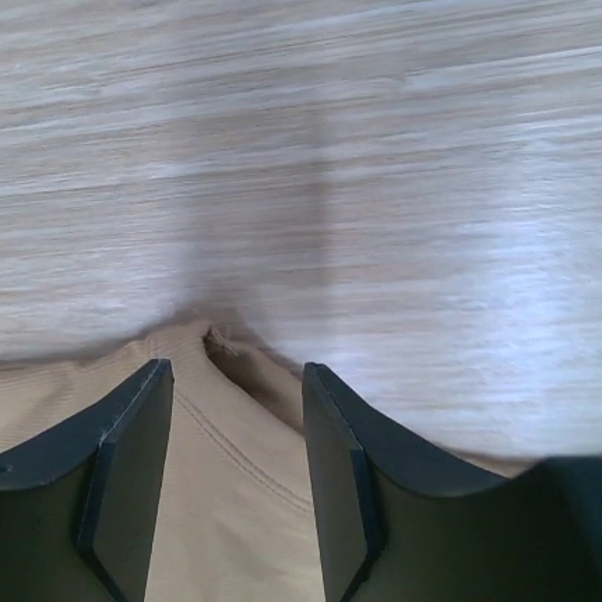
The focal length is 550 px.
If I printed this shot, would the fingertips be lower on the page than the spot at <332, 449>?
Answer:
No.
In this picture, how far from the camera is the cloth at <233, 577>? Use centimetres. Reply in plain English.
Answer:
About 22.4 centimetres.
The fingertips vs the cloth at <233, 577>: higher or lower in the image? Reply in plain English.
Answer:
In the image, the fingertips appear higher than the cloth at <233, 577>.
